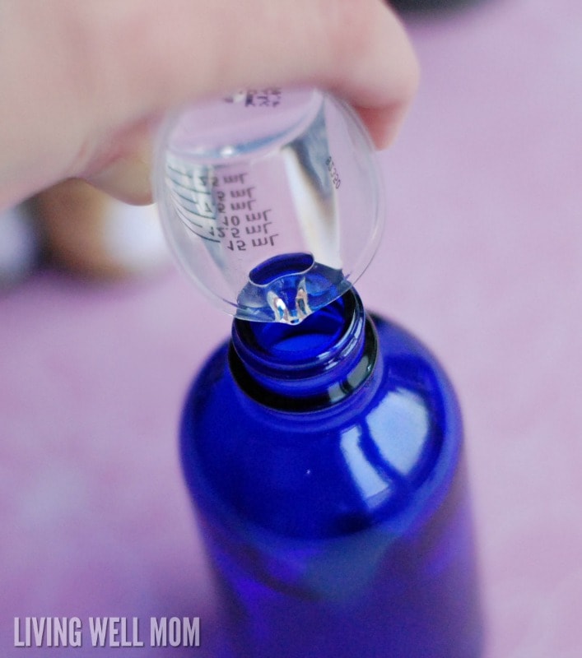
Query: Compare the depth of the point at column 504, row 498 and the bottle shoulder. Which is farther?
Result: The point at column 504, row 498.
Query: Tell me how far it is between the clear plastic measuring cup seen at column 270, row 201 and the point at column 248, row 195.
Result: 0.5 centimetres.
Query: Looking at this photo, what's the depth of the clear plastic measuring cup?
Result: 20.8 centimetres.
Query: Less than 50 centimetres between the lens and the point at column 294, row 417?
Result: Yes.
